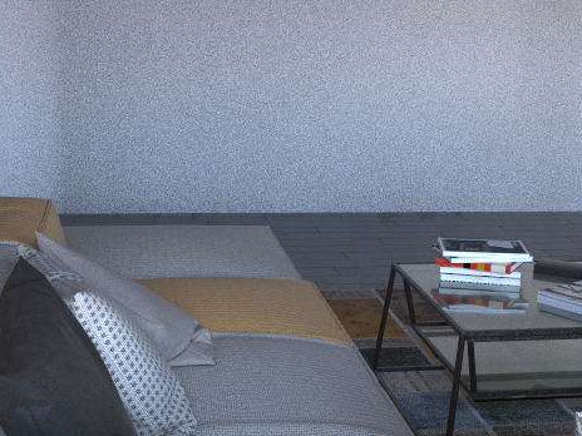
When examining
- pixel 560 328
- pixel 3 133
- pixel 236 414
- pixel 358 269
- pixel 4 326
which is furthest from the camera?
pixel 3 133

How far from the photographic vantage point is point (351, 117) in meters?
6.43

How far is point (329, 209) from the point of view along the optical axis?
21.4ft

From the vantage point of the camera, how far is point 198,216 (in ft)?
20.7

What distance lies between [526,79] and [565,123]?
37cm

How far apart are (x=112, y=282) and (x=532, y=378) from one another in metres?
1.30

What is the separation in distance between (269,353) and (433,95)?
4.06 metres

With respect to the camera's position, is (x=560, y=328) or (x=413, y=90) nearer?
(x=560, y=328)

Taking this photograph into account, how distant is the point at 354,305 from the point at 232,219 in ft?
5.94

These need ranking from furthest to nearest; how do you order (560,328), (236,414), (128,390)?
(560,328), (236,414), (128,390)

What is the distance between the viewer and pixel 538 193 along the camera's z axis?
6702 mm

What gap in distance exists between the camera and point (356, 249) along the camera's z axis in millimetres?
5590

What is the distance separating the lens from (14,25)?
605 centimetres

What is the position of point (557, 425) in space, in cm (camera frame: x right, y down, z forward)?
(80, 63, 332)

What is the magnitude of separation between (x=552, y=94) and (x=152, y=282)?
3.93m

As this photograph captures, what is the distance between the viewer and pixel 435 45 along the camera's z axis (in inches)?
253

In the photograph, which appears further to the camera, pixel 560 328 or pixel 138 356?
pixel 560 328

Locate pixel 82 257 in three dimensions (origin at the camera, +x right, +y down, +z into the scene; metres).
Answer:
(-0.49, 0.09, 2.64)

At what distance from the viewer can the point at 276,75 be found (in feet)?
20.7

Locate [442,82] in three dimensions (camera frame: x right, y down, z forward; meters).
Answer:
(0.89, -0.80, 6.47)

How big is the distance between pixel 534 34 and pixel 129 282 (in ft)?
14.7

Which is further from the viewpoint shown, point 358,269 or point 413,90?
point 413,90

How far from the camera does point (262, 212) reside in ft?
21.2
